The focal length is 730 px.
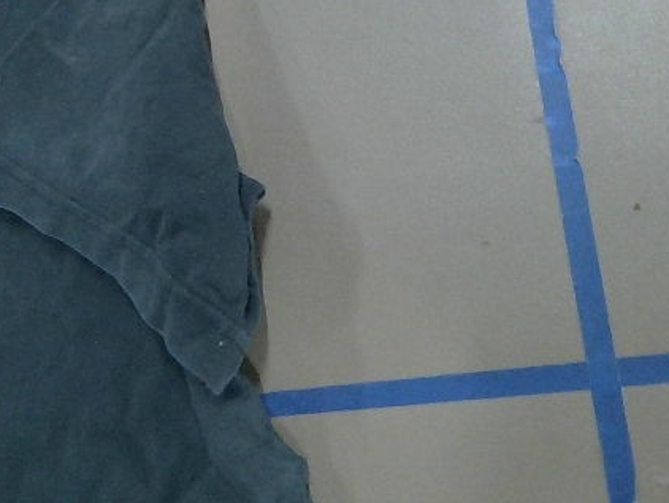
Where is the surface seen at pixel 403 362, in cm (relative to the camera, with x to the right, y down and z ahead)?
(2.6, 4.2, 28.2)

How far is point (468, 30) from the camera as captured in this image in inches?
11.46

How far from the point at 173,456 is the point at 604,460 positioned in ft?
0.534

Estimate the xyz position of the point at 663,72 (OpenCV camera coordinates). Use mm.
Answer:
(121, -66, 270)

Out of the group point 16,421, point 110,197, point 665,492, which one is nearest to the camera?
point 665,492

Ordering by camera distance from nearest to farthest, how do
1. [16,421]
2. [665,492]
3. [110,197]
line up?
[665,492]
[110,197]
[16,421]

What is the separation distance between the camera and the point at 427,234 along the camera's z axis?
0.286 meters

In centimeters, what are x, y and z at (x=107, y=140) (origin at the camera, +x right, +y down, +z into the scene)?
(-9.5, -4.6, 30.2)

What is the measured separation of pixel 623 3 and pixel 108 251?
0.741 feet

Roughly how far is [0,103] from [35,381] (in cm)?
12.5

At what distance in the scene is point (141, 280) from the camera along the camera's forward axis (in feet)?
0.957

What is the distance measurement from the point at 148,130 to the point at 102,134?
26mm

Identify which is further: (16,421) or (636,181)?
(16,421)

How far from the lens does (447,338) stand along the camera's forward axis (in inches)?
10.98

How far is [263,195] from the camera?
0.306m

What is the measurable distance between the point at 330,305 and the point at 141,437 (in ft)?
0.314

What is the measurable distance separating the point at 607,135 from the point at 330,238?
0.112 metres

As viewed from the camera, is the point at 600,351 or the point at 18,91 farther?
the point at 18,91

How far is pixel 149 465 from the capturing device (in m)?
0.301

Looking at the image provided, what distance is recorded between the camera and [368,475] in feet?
0.921

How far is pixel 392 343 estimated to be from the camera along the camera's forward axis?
0.933 ft

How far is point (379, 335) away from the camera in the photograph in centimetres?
28.6

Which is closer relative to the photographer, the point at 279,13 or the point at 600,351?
the point at 600,351
